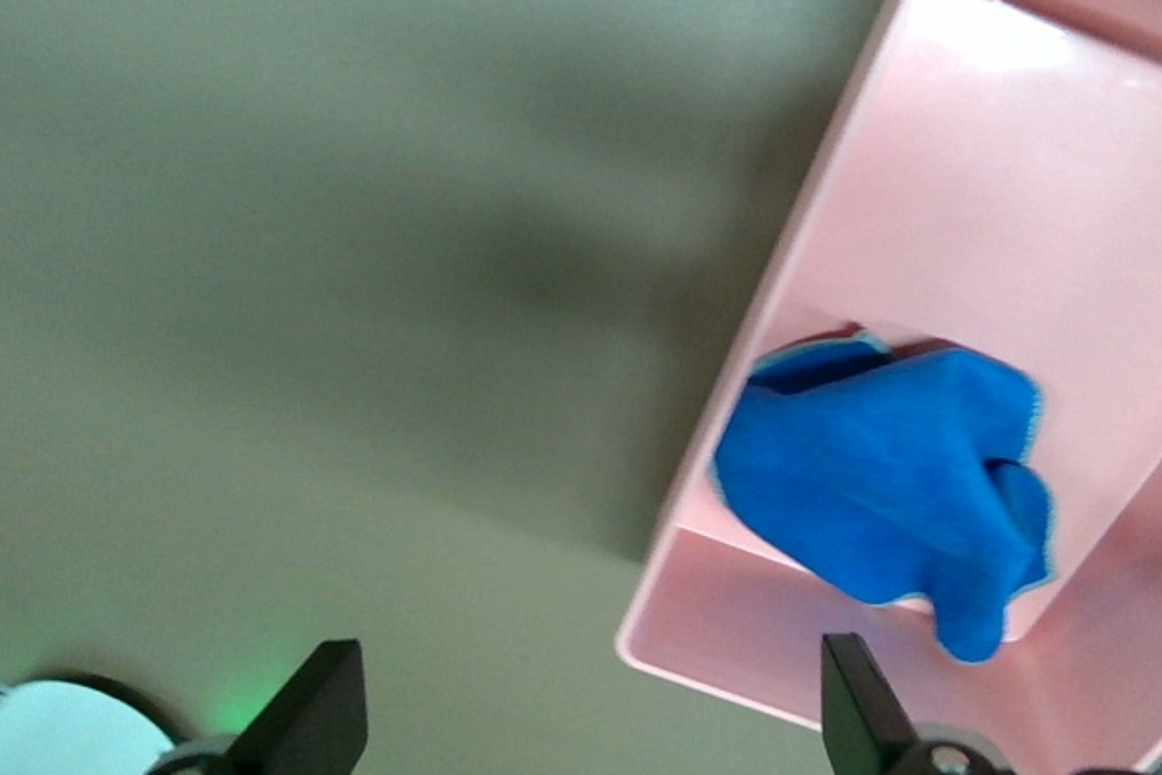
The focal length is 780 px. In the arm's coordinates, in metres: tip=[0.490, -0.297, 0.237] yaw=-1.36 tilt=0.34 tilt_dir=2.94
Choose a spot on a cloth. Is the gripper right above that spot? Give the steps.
Cloth: at (872, 462)
Going straight down, the gripper lands at: (686, 285)
Gap right in the picture ≈ 0.089 m
Gap up in the picture ≈ -0.063 m
Picture right, in the arm's axes = (cos(yaw), sin(yaw)) = (cos(-1.36), sin(-1.36)) = (0.209, -0.978)
Picture up, in the arm's axes = (-sin(yaw), cos(yaw)) = (0.978, 0.209)
Move = gap right × picture right + gap up × picture up = 0.089 × (0.209, -0.978) + (-0.063) × (0.978, 0.209) = (-0.043, -0.100) m
New position = tip + move = (0.490, -0.297) + (-0.043, -0.100) = (0.447, -0.397) m
Distance to move = √((-0.043)² + (-0.100)²) = 0.109 m
Lined up (within 0.02 m)? 0.109 ≥ 0.02, so no
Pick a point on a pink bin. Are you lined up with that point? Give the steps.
Pink bin: at (1046, 185)
Going straight down, the gripper lands at: (686, 285)
Gap right in the picture ≈ 0.159 m
Gap up in the picture ≈ 0.051 m
Picture right, in the arm's axes = (cos(yaw), sin(yaw)) = (cos(-1.36), sin(-1.36)) = (0.209, -0.978)
Picture up, in the arm's axes = (-sin(yaw), cos(yaw)) = (0.978, 0.209)
Move = gap right × picture right + gap up × picture up = 0.159 × (0.209, -0.978) + 0.051 × (0.978, 0.209) = (0.083, -0.145) m
New position = tip + move = (0.490, -0.297) + (0.083, -0.145) = (0.573, -0.442) m
Distance to move = √(0.083² + (-0.145)²) = 0.167 m
Lined up (within 0.02 m)? 0.167 ≥ 0.02, so no
